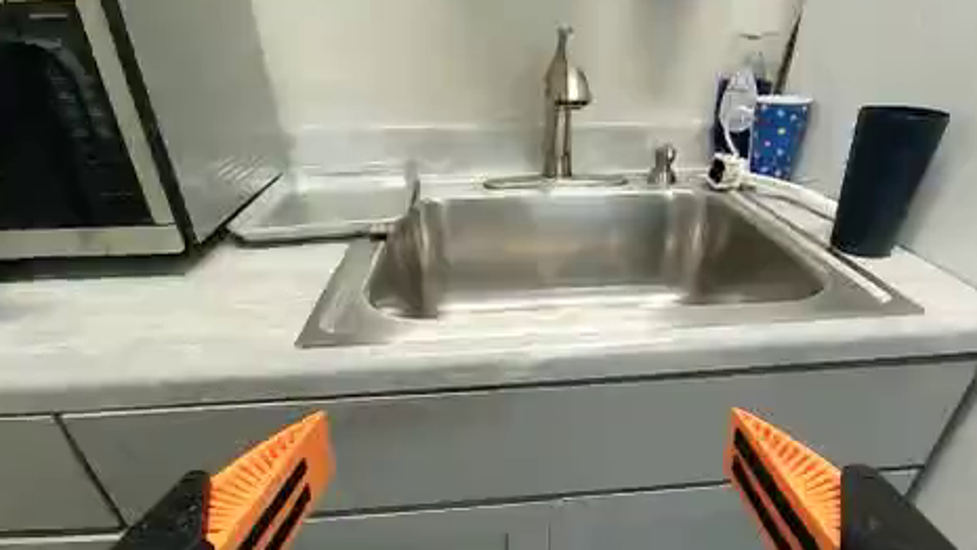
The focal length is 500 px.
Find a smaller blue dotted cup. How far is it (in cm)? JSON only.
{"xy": [782, 112], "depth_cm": 80.3}
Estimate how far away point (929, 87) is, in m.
0.598
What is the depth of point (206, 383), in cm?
44.3
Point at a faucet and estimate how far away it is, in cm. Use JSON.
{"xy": [568, 85], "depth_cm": 64.4}
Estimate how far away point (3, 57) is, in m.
0.468
